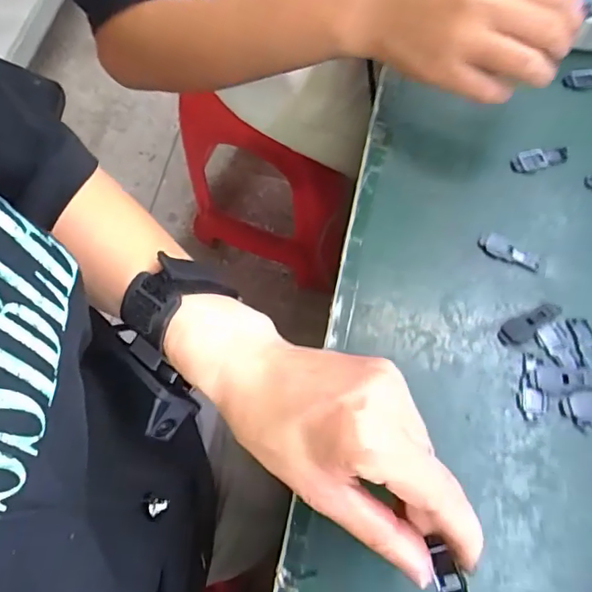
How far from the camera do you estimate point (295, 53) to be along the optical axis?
1.241 feet

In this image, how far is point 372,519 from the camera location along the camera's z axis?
8.78 inches

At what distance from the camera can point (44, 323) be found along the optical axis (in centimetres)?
21.2

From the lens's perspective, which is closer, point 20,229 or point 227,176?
point 20,229

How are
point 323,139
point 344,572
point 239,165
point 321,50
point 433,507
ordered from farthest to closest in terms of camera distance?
1. point 239,165
2. point 323,139
3. point 321,50
4. point 344,572
5. point 433,507

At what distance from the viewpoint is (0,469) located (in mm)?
178

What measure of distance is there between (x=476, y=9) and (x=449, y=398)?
0.747 ft

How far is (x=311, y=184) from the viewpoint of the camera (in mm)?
841

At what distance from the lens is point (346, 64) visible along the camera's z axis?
62.6cm

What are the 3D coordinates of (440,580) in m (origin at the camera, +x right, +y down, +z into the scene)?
(0.065, 0.128, 0.232)

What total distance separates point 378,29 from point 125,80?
258 mm

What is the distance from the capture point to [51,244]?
23.0 cm

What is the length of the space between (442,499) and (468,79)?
0.247 meters

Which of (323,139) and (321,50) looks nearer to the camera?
(321,50)

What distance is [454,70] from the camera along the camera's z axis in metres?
0.318

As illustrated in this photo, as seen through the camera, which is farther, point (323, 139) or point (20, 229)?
point (323, 139)

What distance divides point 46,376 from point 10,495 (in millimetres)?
44

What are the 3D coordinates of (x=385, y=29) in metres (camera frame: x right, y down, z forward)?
(0.056, -0.168, 0.325)

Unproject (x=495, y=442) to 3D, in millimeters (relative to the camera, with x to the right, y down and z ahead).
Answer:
(116, 85, 299)

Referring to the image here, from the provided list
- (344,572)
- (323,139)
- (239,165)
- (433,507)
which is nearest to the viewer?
(433,507)

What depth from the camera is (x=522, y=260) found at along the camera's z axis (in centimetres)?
33.7

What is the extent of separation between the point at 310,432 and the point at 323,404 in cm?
1.4

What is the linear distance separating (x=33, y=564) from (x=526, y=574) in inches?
9.39
